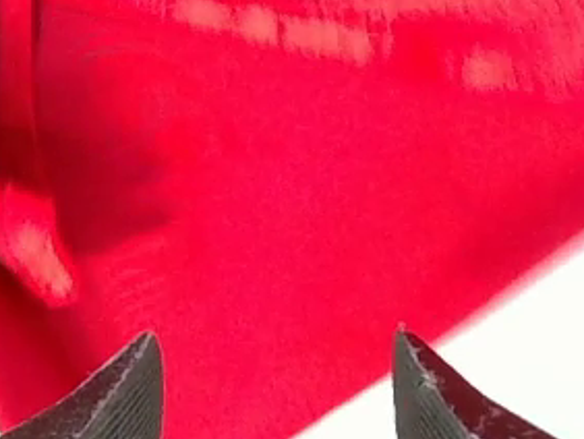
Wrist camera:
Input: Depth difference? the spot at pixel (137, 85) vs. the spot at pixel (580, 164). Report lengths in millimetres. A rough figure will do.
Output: It's 35 mm deeper.
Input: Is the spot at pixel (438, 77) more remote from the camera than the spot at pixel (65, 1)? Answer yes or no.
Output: No
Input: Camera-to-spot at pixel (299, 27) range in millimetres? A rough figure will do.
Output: Approximately 186 mm.
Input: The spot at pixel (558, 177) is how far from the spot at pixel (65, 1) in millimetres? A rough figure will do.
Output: I get 127 mm.
